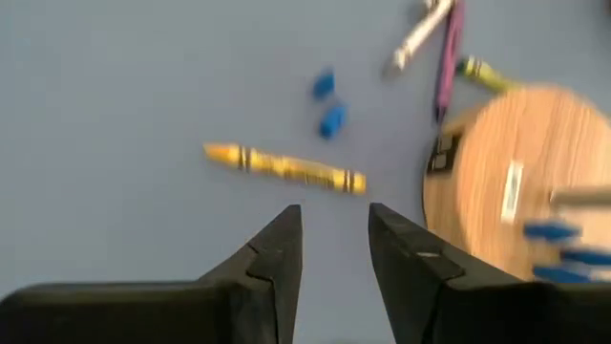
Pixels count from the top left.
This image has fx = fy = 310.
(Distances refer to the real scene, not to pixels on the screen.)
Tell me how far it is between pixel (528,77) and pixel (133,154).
10.8 in

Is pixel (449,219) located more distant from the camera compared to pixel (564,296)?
yes

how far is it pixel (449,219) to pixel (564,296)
5.9 in

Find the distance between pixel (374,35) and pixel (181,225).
6.6 in

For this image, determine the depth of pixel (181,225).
6.4 in

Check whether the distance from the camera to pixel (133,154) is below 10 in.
yes

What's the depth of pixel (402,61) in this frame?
7.8 in

